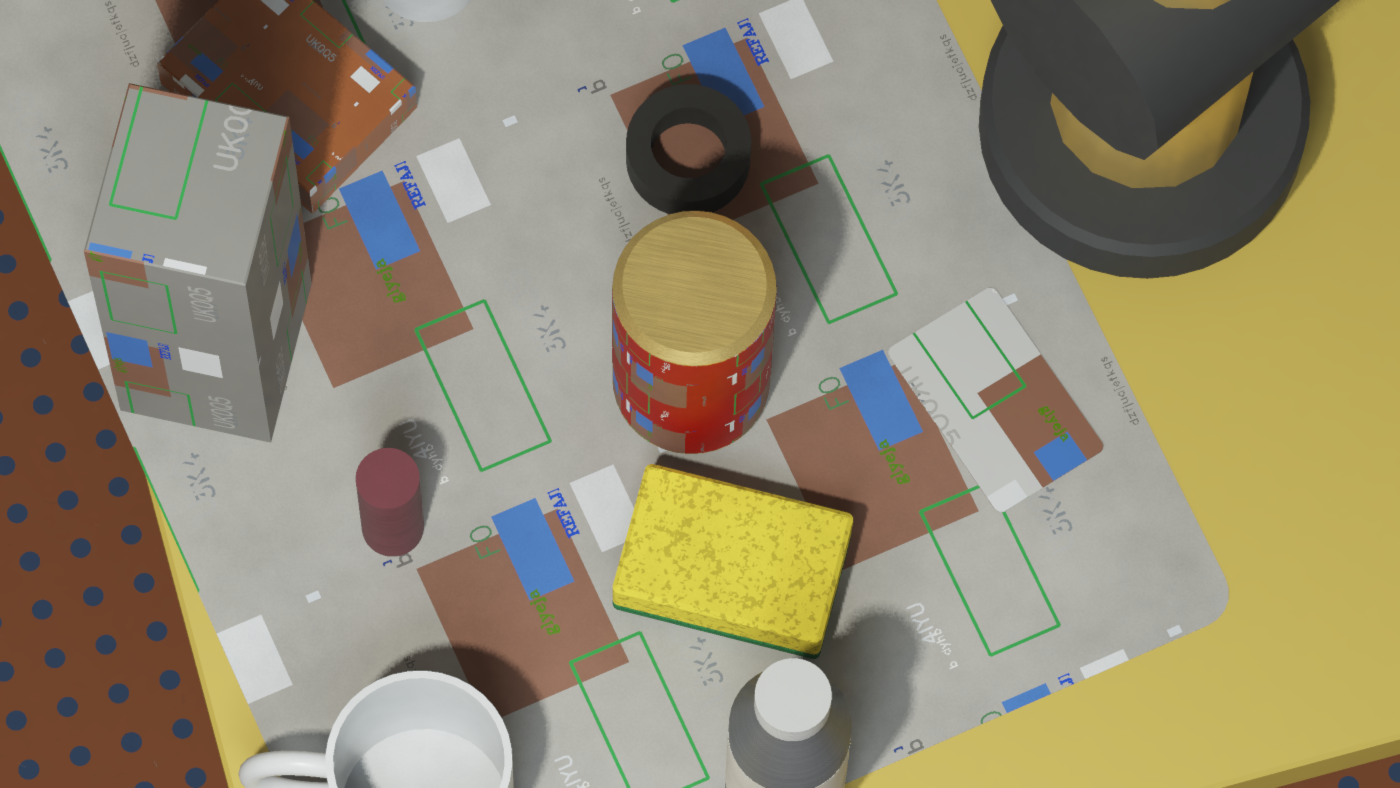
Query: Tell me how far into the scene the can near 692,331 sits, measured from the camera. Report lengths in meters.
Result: 2.56 m
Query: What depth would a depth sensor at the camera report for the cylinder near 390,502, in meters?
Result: 2.60 m
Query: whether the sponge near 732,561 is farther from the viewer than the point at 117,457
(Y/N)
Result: N
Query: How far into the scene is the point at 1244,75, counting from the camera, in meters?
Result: 2.54 m
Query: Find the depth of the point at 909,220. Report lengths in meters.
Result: 2.71 m
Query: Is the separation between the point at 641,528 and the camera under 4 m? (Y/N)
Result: Y
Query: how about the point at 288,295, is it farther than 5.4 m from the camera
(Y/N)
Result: N
